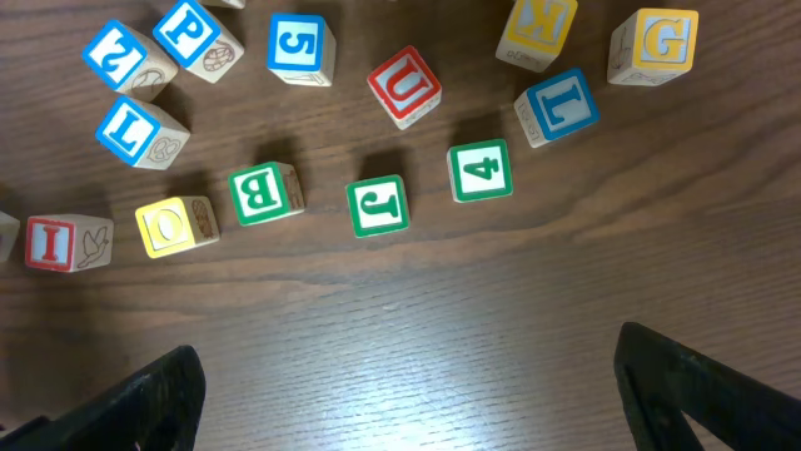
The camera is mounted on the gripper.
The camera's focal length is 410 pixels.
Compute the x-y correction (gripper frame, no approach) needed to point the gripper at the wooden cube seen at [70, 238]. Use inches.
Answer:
Left 7.5 inches, down 1.3 inches.
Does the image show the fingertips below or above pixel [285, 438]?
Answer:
Above.
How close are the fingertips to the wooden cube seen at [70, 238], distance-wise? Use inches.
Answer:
9.3 inches.
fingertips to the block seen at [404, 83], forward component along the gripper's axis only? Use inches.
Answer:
6.1 inches.
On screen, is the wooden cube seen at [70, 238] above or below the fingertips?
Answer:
Above.
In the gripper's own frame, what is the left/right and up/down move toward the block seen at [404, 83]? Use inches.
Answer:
Right 0.1 inches, up 1.9 inches.
